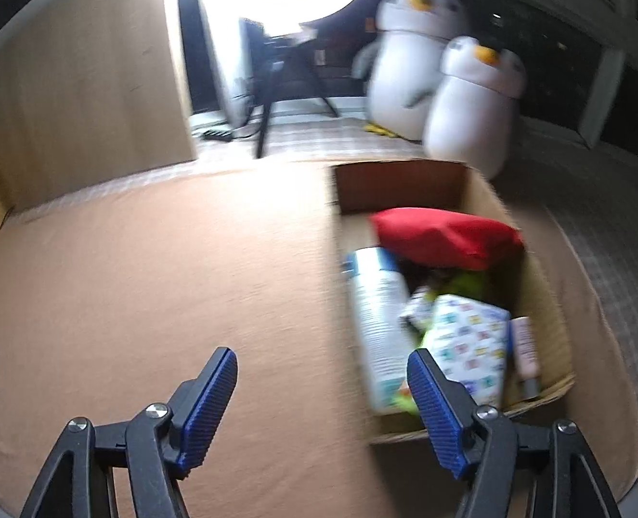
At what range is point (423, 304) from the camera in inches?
8.98

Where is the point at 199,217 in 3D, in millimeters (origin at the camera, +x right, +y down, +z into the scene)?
(-152, -54, 354)

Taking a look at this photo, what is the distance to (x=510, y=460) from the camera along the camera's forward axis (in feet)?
0.159

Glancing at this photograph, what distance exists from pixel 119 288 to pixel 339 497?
31.1 cm

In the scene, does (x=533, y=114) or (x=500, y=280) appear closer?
(x=500, y=280)

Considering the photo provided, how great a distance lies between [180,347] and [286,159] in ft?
0.993

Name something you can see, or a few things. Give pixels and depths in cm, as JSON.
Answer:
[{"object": "pink bottle", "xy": [525, 346], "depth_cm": 20.0}, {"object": "red pouch", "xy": [449, 236], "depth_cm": 20.1}, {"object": "white-and-blue spray can", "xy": [376, 321], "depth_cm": 21.9}, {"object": "patterned tissue pack", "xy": [468, 346], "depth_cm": 17.0}, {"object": "cardboard box", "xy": [540, 278], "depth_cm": 20.3}]

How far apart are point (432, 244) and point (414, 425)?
0.134m

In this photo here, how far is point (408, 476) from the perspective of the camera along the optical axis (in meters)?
0.171

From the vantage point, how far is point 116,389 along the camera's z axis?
21.7 centimetres

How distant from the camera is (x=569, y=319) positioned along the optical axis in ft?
0.780

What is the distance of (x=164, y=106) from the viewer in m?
0.384

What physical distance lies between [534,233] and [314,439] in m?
0.356

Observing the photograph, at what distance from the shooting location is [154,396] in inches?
8.47

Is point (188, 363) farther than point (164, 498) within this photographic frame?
Yes

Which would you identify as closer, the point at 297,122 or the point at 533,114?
the point at 297,122

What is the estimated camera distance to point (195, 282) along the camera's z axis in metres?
0.293

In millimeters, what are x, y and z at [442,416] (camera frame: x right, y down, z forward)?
(37, 46, 73)
